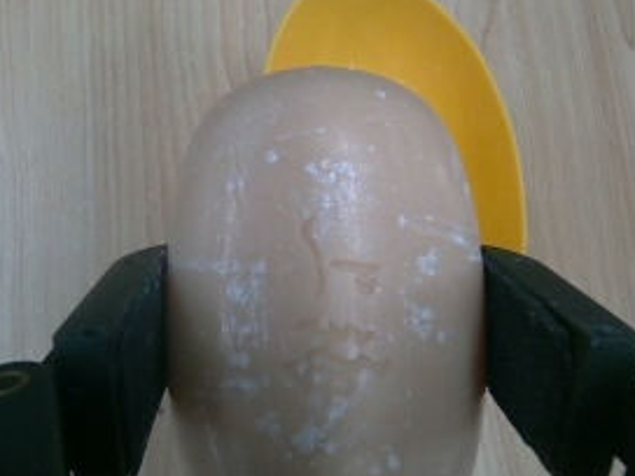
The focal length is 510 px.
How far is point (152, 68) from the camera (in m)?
0.21
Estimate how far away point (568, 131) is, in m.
0.21
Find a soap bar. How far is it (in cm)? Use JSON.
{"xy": [325, 330], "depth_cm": 7.4}
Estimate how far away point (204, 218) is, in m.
0.08
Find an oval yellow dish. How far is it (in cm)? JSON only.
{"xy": [363, 24], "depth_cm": 16.4}
